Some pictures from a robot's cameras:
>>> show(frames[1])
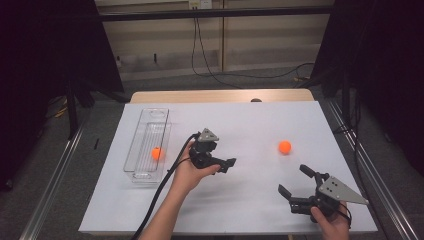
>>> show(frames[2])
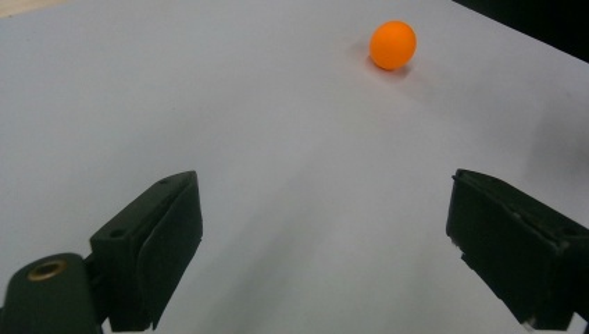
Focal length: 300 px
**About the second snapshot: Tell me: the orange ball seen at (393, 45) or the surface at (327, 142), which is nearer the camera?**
the surface at (327, 142)

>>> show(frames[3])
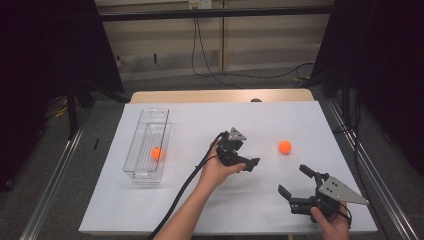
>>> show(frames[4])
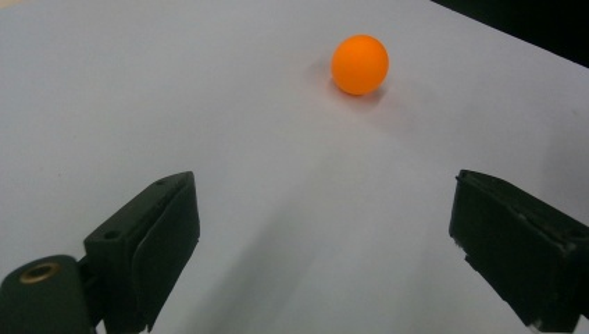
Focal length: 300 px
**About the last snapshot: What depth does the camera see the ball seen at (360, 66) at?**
0.198 metres

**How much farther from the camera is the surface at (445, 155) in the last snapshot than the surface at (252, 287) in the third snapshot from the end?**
0.047 metres

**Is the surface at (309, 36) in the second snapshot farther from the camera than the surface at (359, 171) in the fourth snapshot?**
yep

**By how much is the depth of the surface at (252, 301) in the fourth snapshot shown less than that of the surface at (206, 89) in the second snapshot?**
0.094 metres

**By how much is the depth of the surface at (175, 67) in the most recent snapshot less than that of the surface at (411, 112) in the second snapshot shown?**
0.038 metres

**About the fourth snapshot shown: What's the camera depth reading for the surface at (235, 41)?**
0.240 metres

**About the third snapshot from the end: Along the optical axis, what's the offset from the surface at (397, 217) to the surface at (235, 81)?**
0.047 metres

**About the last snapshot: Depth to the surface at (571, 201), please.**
0.196 metres

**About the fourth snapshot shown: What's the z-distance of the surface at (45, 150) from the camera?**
0.161 metres

